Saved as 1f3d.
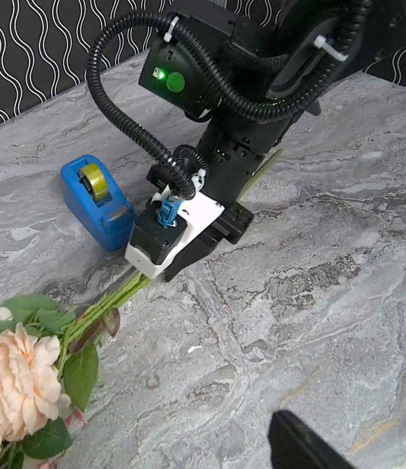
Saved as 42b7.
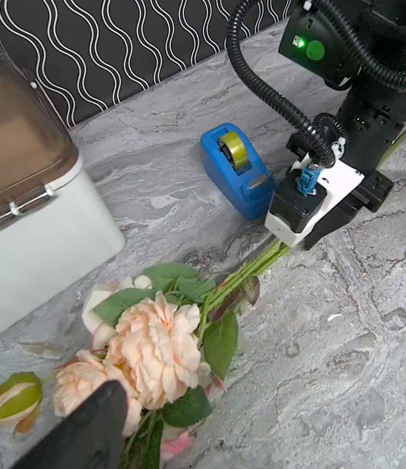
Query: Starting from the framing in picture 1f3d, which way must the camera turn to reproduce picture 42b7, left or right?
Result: Left
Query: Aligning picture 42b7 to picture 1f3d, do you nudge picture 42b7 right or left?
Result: Left
